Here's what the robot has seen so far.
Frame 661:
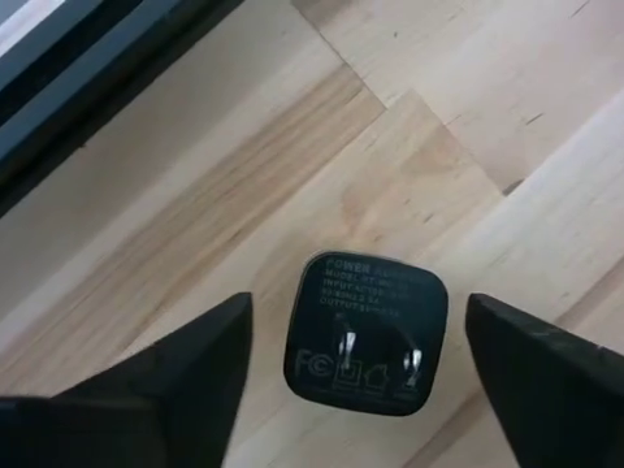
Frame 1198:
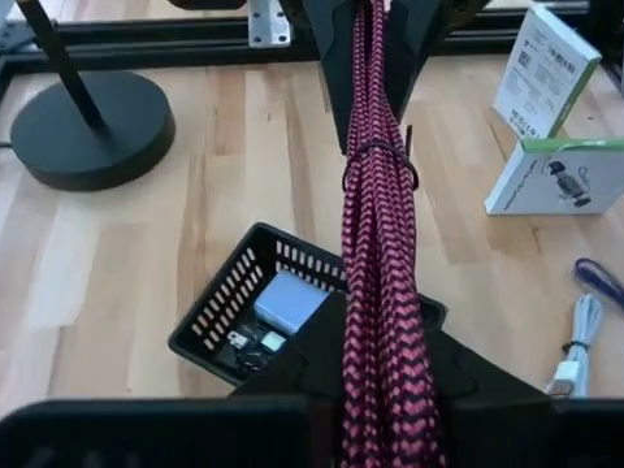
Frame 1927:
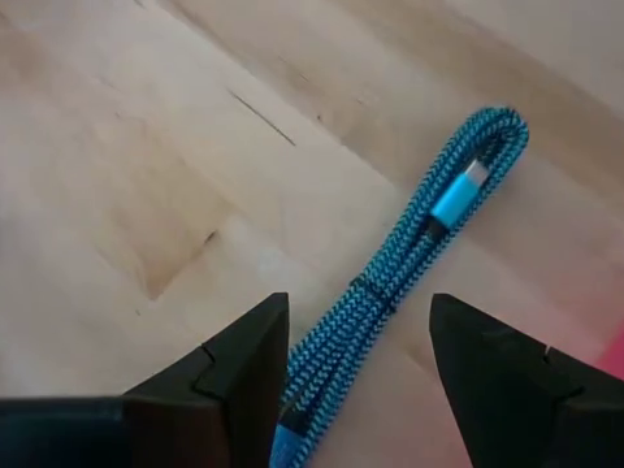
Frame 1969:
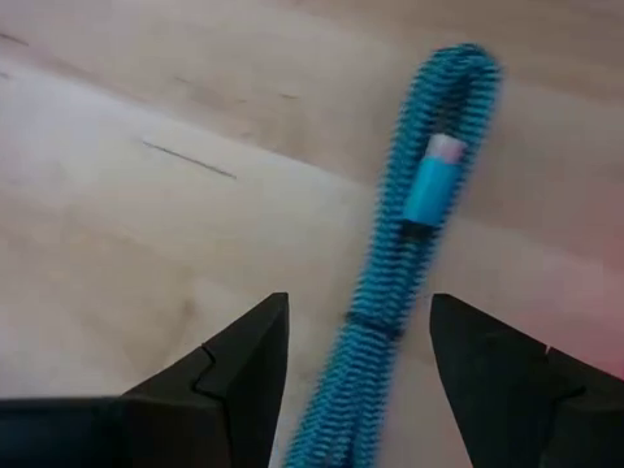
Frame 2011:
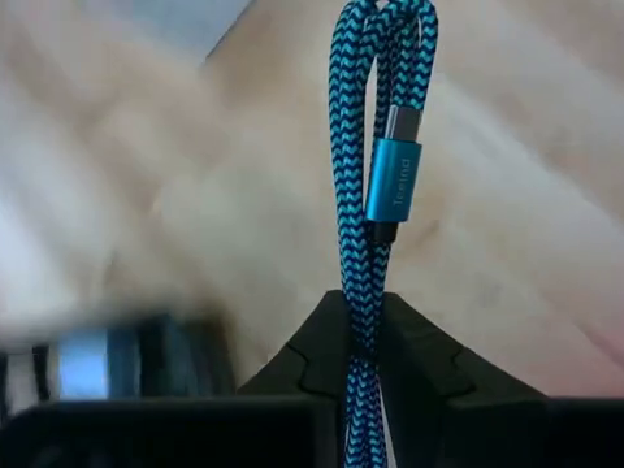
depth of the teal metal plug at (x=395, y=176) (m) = 0.086
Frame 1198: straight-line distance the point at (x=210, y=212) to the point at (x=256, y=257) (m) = 0.090
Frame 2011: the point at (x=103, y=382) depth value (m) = 0.263
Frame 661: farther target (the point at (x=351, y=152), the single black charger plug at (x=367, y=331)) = point at (x=351, y=152)
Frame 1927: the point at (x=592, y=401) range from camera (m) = 0.055
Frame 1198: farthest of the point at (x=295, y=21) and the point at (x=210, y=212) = point at (x=210, y=212)
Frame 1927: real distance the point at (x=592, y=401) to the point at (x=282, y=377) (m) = 0.061
